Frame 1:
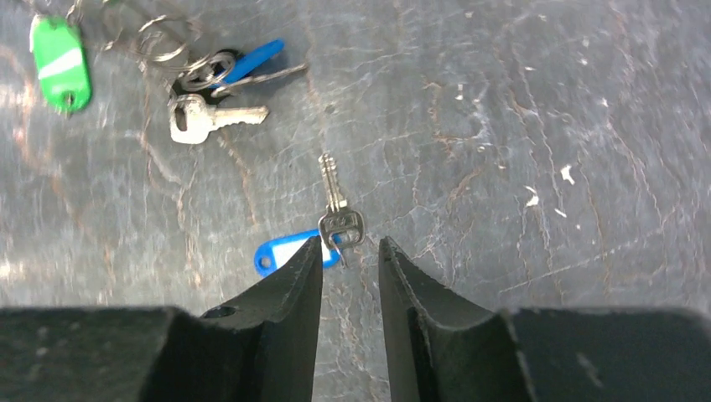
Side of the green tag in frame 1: left.
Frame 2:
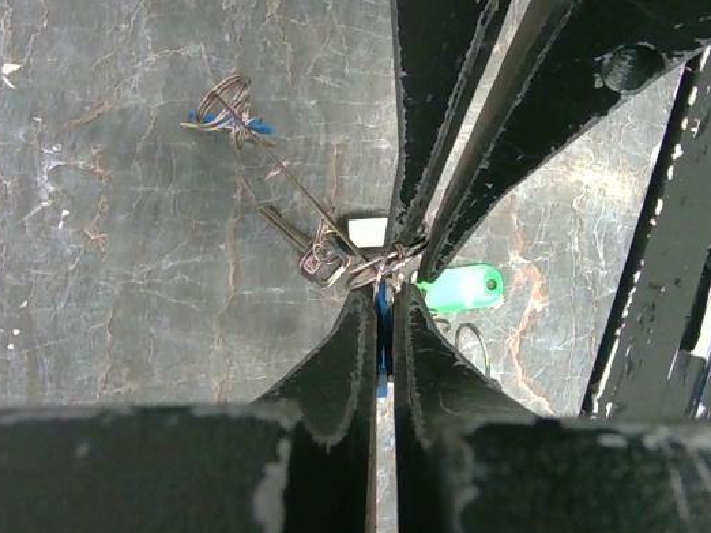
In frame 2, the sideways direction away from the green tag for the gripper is left.
